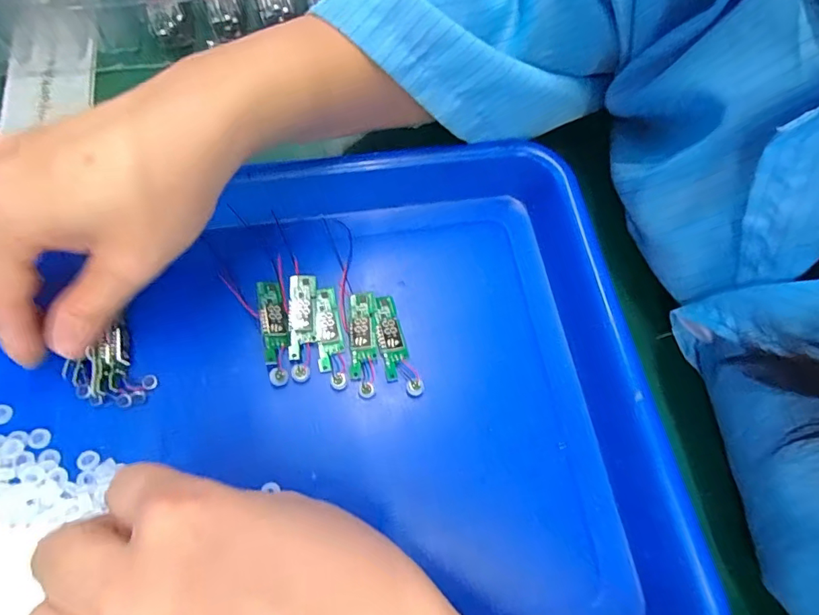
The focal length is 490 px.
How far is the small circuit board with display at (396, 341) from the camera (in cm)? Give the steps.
Edges: (375, 297), (412, 397)
Real size ≈ 5.1 cm
Size in the image = √((412 - 375)² + (397 - 297)²) = 107 px
Depth = focal length × real size / size in the image = 490 × 5.1 / 107 = 23.4 cm
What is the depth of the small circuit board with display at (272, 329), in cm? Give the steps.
Edges: (266, 281), (278, 364)
Real size ≈ 4.0 cm
Size in the image = √((278 - 266)² + (364 - 281)²) = 84 px
Depth = focal length × real size / size in the image = 490 × 4.0 / 84 = 23.3 cm
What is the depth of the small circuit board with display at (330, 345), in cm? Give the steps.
Edges: (324, 288), (335, 390)
Real size ≈ 4.9 cm
Size in the image = √((335 - 324)² + (390 - 288)²) = 103 px
Depth = focal length × real size / size in the image = 490 × 4.9 / 103 = 23.3 cm
